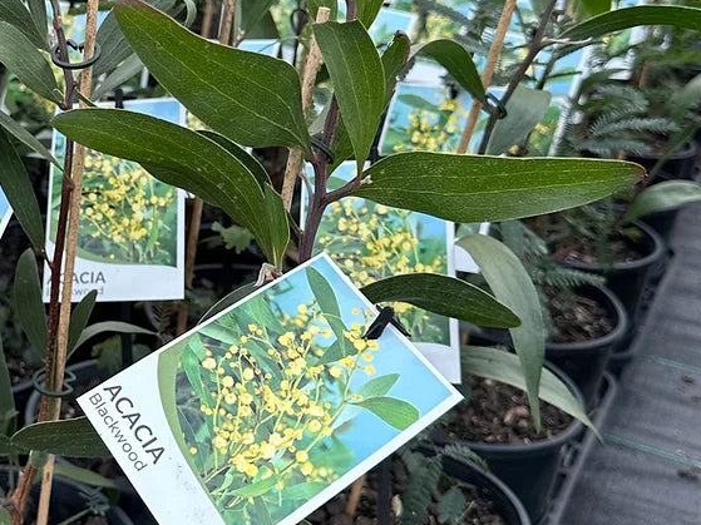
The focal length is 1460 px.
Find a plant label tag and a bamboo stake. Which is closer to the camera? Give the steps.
Plant label tag: at (262, 414), depth ≈ 57.4 cm
Bamboo stake: at (64, 281), depth ≈ 68.0 cm
Compare the depths: 57.4 < 68.0
Answer: plant label tag
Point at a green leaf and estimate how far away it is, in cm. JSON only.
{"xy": [495, 183], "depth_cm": 53.7}
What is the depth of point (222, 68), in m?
0.538
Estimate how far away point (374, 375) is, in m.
0.578
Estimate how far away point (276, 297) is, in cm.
58.7
